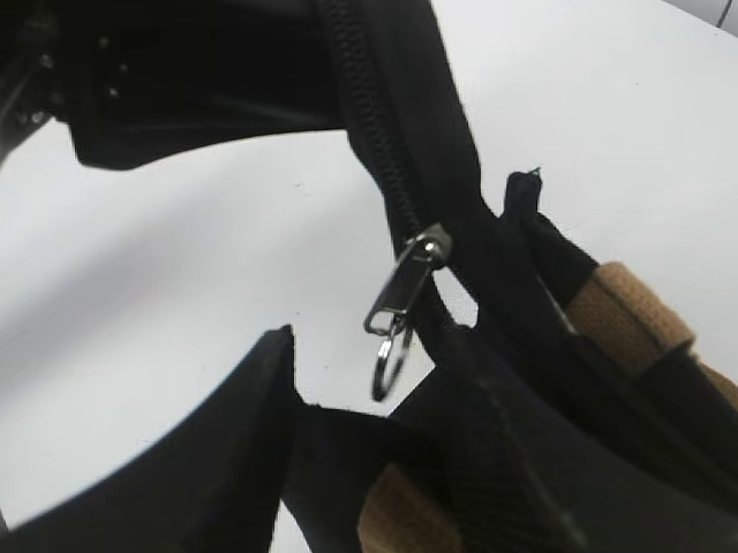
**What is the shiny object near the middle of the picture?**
It is a silver metal zipper pull with a small ring on its end.

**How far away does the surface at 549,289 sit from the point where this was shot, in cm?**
15.8

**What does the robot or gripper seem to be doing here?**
It seems to be handling the zipper on a black fabric item.

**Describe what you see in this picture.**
A close-up shows black fabric with a zipper and a metal pull, along with some tan pieces, over a plain white surface, with dark blurry gripper parts at the bottom.

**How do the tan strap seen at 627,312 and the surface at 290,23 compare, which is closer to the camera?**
surface at 290,23

